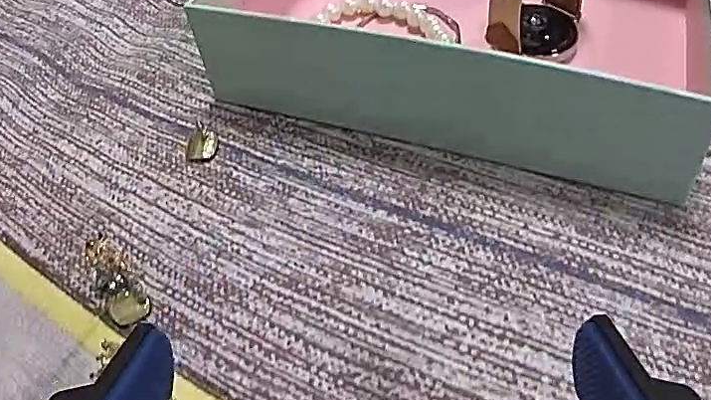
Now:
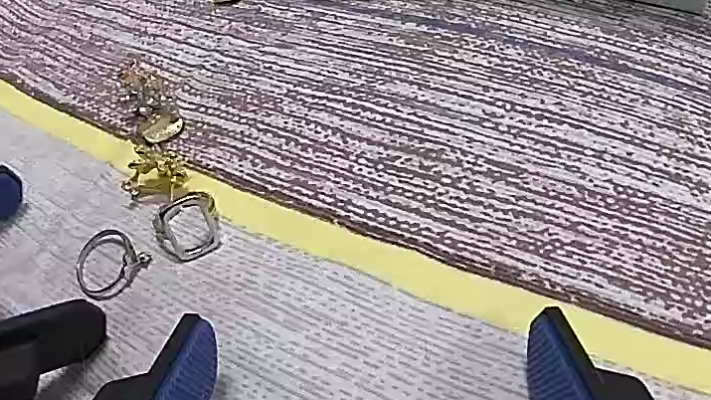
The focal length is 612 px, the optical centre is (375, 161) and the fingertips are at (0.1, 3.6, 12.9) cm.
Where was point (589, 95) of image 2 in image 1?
[554, 311]
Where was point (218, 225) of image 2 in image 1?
out of view
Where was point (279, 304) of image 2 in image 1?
out of view
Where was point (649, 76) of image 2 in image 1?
[618, 287]
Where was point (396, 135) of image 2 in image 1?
[357, 349]
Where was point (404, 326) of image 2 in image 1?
out of view
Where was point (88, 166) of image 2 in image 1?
[58, 340]
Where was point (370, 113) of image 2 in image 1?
[333, 321]
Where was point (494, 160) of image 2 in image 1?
[451, 385]
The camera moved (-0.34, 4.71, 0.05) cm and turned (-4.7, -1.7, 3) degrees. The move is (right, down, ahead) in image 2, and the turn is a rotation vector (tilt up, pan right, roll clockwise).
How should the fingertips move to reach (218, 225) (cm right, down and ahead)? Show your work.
In image 1: out of view, so can't triangulate
Depth ~ 15.8 cm
Right of the camera ~ -4.2 cm
Down from the camera ~ 1.7 cm
From the fingertips = (right, down, depth) - fingertips = (-4.2, 1.7, 15.8) - (0.1, 3.6, 12.9) = (-4.3, -1.9, 2.9) cm
Would the fingertips close on that exact spot? no
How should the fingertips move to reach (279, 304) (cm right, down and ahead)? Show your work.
In image 1: out of view, so can't triangulate
Depth ~ 14.0 cm
Right of the camera = (x - centre x) * depth / focal length = (279 - 375) * 14.0 / 612 = -2.2 cm
Down from the camera = (y - centre y) * depth / focal length = (304 - 161) * 14.0 / 612 = 3.3 cm
From the fingertips = (right, down, depth) - fingertips = (-2.2, 3.3, 14.0) - (0.1, 3.6, 12.9) = (-2.3, -0.3, 1.1) cm
Would the fingertips close on that exact spot? maybe
